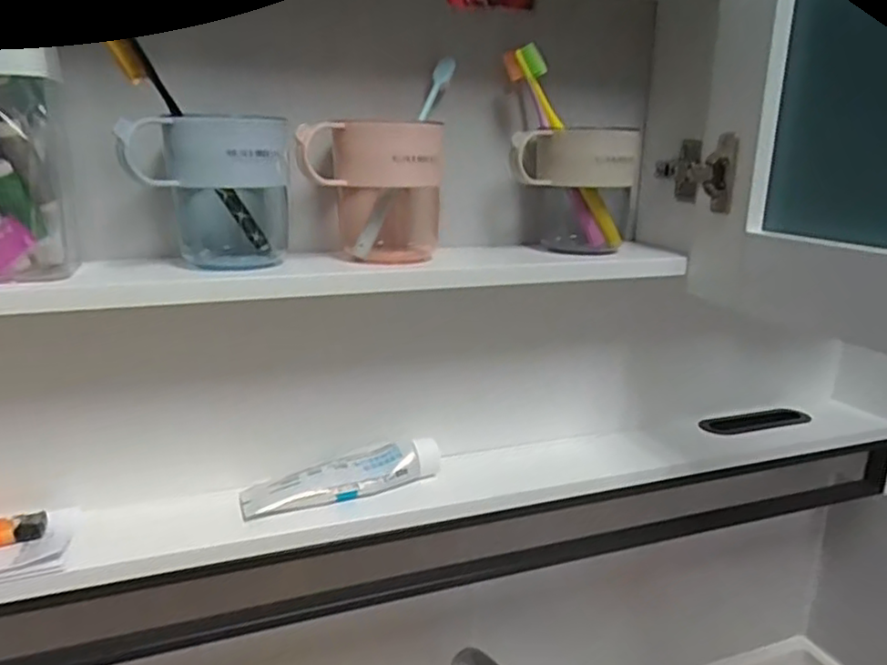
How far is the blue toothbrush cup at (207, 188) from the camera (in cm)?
47.4
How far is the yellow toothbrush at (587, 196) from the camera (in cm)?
55.4
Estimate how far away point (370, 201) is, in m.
0.469
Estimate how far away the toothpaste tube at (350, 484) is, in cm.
55.1
